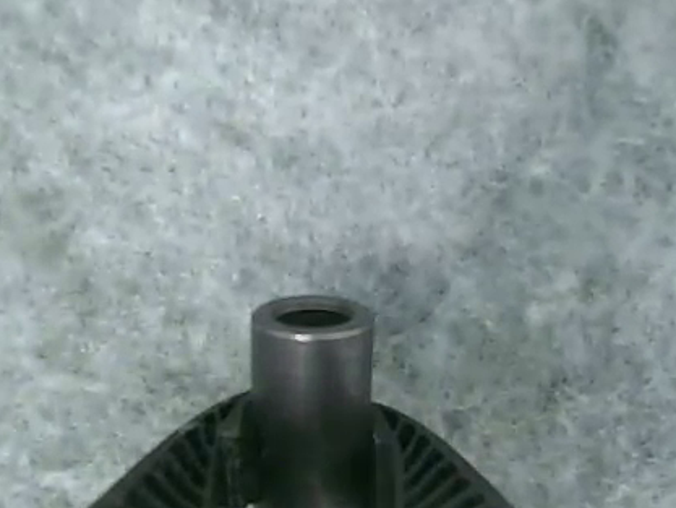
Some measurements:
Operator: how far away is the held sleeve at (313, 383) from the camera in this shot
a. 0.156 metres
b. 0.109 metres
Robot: b.
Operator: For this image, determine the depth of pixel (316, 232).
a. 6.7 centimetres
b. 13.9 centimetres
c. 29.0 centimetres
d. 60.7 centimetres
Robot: b.
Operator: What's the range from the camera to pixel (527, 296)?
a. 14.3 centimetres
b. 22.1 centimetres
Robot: a.
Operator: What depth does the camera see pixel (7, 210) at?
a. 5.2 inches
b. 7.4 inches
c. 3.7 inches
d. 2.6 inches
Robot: a.
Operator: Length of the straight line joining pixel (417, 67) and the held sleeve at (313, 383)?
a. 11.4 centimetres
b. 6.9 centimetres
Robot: b.
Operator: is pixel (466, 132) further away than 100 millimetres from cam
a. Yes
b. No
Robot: a.
